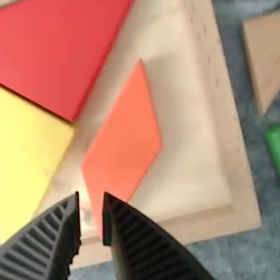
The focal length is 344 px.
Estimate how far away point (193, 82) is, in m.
0.138
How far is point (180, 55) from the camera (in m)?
0.137
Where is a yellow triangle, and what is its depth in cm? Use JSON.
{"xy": [2, 145], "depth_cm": 14.6}
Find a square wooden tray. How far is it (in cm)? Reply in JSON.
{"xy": [213, 95], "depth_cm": 13.5}
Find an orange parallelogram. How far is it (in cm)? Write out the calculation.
Location: (126, 129)
Opposite edges: (95, 136), (150, 167)
Size in the image = √((150 − 95)² + (167 − 136)²) = 63 px
Real size ≈ 2.6 cm
Distance from the camera = focal length × real size / size in the image = 344 × 2.6 / 63 = 14.2 cm
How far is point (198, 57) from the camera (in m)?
0.135
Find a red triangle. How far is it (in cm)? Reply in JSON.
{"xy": [40, 45], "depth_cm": 13.5}
